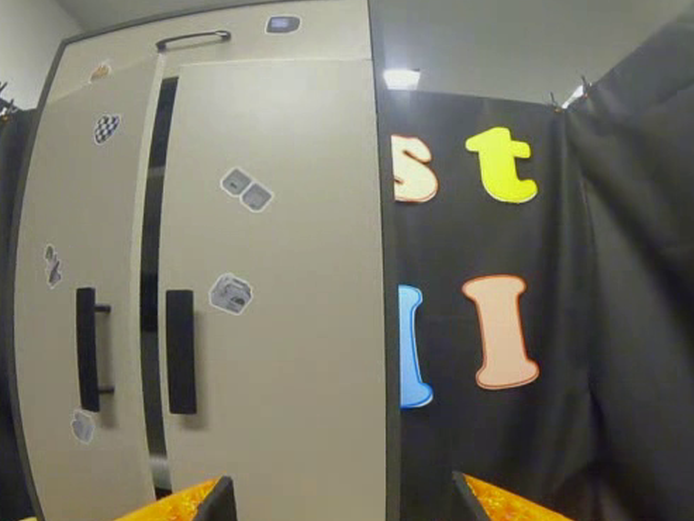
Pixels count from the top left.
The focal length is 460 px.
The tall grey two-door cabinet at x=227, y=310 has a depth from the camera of 46 cm.
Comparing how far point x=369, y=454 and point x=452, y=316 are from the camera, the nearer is point x=369, y=454.
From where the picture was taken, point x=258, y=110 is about 52 cm away.
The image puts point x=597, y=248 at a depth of 108 cm.
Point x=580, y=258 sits 111 cm from the camera.
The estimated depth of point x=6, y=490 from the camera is 89 cm.
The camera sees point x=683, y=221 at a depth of 76 cm.
